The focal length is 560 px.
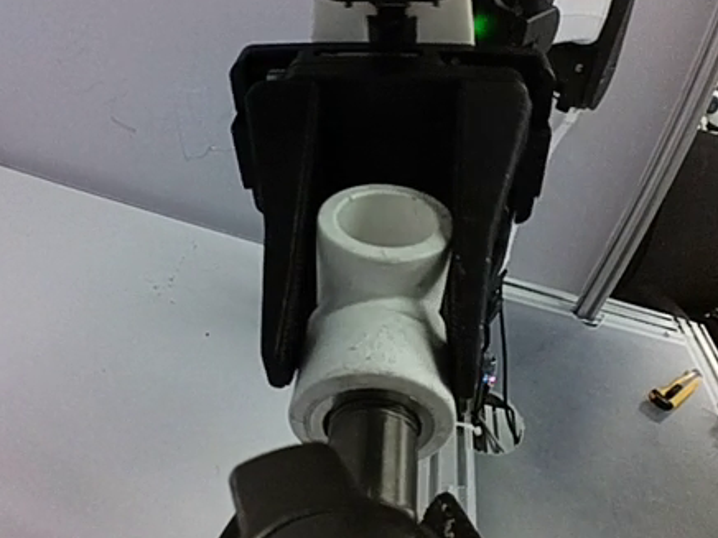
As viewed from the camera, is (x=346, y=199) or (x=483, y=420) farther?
(x=483, y=420)

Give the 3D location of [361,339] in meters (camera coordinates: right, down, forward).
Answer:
(0.001, 0.015, 0.118)

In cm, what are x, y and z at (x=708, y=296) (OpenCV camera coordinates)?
(97.4, 9.3, 135.7)

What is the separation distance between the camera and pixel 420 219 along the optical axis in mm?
139

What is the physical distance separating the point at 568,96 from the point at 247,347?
430mm

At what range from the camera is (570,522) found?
0.519 meters

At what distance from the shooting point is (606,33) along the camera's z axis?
0.428m

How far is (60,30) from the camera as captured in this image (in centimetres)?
68.1

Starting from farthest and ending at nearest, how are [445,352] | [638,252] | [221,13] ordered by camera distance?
[638,252]
[221,13]
[445,352]

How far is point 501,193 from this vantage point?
136 mm

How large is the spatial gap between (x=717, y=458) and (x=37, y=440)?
815mm

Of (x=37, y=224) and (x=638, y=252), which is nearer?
(x=37, y=224)

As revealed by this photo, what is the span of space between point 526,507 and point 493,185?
49.0 centimetres

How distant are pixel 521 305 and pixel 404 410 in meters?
0.745

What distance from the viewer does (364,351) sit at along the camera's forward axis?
0.115 metres

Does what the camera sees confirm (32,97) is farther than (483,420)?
Yes

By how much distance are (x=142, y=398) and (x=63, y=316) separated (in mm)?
149

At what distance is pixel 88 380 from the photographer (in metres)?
0.520

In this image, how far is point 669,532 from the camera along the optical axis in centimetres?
52.3

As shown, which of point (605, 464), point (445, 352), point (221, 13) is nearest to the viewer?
point (445, 352)

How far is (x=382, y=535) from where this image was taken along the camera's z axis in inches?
2.69

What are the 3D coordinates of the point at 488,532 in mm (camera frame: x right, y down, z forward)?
(124, 255, 492)

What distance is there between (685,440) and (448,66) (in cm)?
71.5
